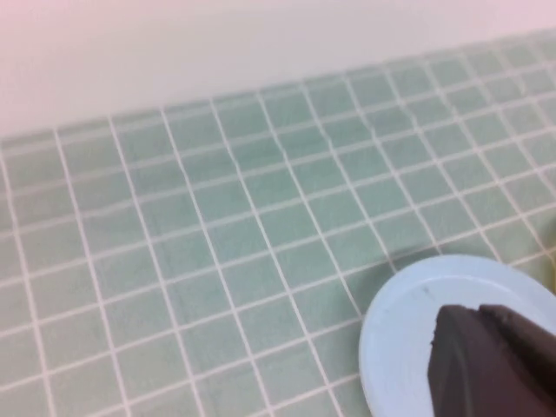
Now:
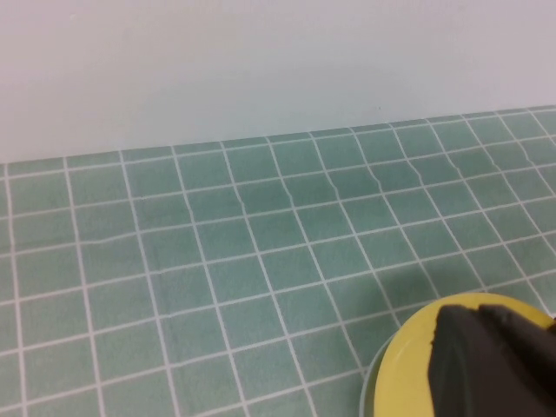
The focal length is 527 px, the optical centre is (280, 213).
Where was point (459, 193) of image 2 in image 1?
[453, 133]
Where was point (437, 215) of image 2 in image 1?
[432, 158]
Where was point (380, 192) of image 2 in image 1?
[373, 138]
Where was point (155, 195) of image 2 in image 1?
[149, 160]
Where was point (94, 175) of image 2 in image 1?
[86, 145]
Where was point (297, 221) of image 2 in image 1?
[292, 175]
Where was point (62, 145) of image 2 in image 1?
[50, 118]
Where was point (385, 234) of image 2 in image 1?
[380, 183]
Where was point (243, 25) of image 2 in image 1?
out of view
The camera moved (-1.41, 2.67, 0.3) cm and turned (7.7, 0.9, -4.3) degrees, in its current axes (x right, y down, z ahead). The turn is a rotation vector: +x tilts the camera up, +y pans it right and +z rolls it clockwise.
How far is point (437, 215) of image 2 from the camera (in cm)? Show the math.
Same point in image 1: (432, 158)
Lens distortion: small
Corrected for the turn = (432, 158) rotated by (-7.7, -0.9, 4.3) degrees = (424, 240)
Parallax in y = 240 − 215 = 25 px
Pixels from centre = 240 − 213 = 27 px
Depth = (focal length × move down − pixels from centre × move ahead) / parallax = (527 × 2.67 − 27 × 0.3) / 25 = (1407.09 − 8.1) / 25 = 1398.99 / 25 = 56.0 cm
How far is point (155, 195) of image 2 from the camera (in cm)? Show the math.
Same point in image 1: (149, 160)
Lens distortion: small
Corrected for the turn = (149, 160) rotated by (-7.7, -0.9, 4.3) degrees = (143, 221)
Parallax in y = 221 − 195 = 26 px
Pixels from centre = 221 − 213 = 8 px
Depth = (focal length × move down − pixels from centre × move ahead) / parallax = (527 × 2.67 − 8 × 0.3) / 26 = (1407.09 − 2.4) / 26 = 1404.69 / 26 = 54.0 cm
